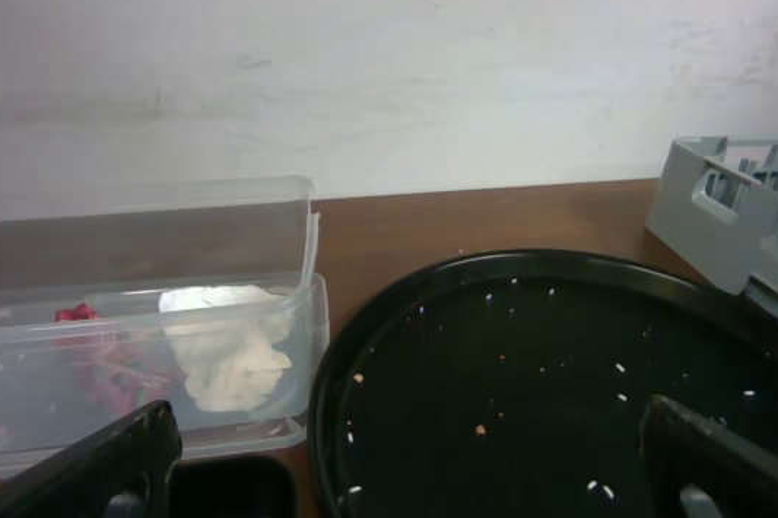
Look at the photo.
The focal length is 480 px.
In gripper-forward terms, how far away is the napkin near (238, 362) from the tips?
0.141 m
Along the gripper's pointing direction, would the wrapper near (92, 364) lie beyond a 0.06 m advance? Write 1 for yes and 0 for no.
1
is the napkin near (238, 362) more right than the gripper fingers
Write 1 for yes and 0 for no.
0
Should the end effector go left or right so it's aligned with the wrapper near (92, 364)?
left
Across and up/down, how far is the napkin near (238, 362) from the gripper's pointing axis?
left by 0.097 m, down by 0.098 m
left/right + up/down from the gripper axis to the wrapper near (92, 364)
left by 0.166 m, down by 0.086 m
